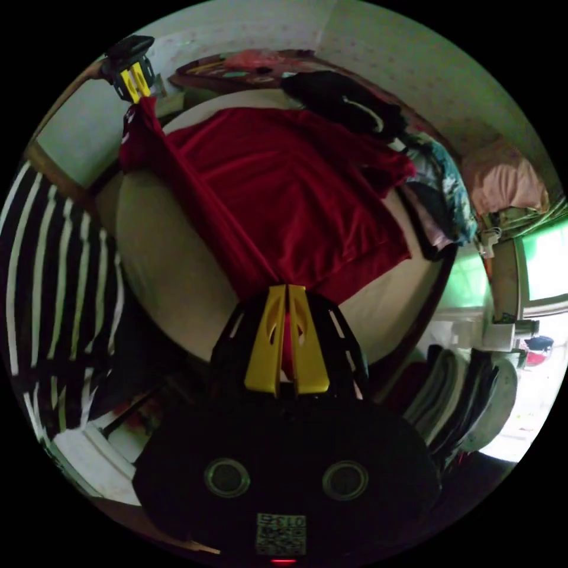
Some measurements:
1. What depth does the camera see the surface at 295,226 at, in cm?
29.6cm
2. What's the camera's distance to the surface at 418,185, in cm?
29.0cm
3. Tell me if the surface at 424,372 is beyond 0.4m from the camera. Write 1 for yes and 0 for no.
0
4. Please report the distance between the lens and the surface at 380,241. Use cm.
31.5cm
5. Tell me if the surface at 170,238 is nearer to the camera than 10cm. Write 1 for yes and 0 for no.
0
